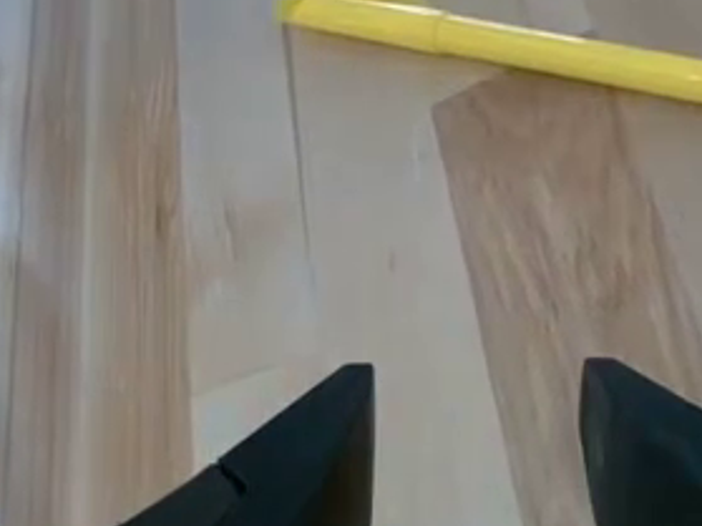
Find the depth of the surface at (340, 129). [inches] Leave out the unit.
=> 9
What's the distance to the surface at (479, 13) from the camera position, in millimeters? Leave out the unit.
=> 220
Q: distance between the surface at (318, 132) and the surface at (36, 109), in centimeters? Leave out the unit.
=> 15
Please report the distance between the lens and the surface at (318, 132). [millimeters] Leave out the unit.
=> 237
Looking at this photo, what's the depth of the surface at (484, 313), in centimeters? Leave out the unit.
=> 19
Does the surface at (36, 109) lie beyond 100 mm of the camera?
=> yes
